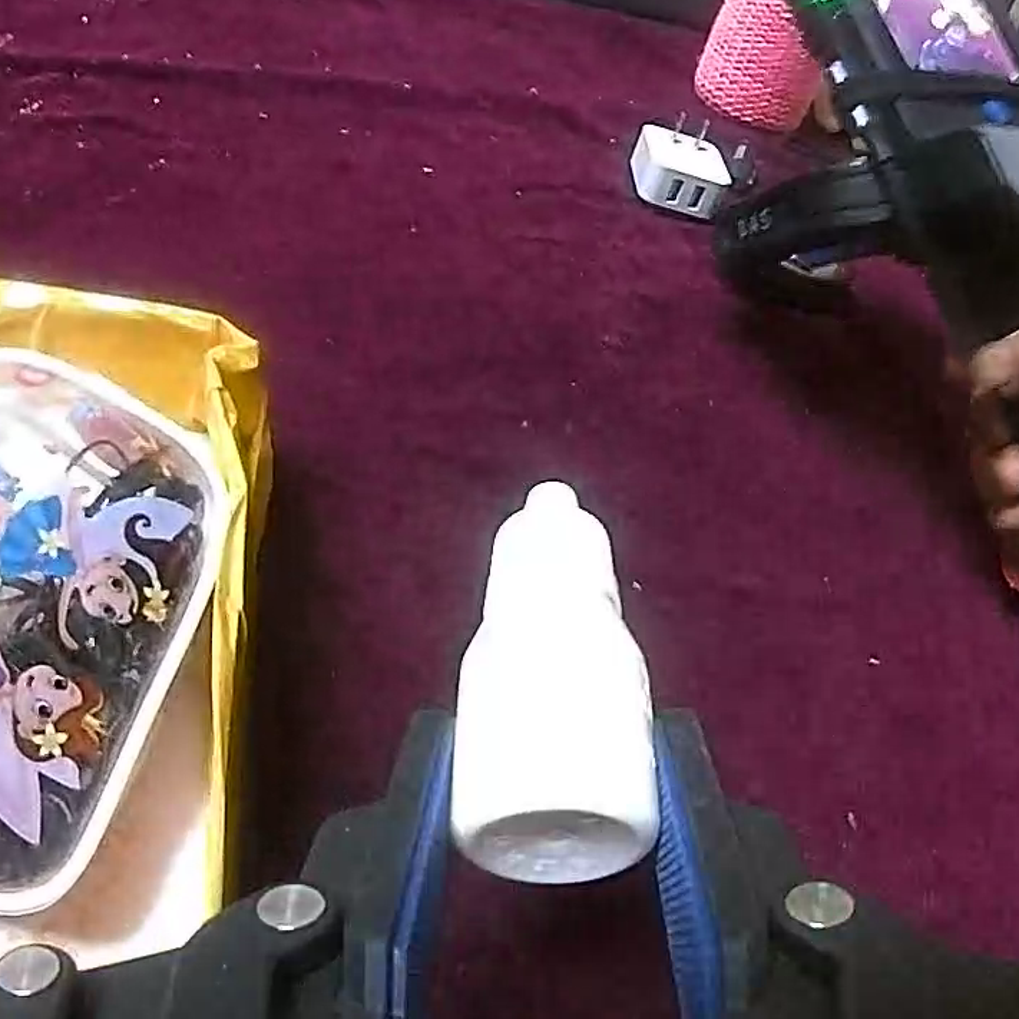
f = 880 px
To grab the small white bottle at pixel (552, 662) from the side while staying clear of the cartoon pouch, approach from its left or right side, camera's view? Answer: right
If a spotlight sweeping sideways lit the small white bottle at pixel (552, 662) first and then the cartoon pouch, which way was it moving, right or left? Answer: left
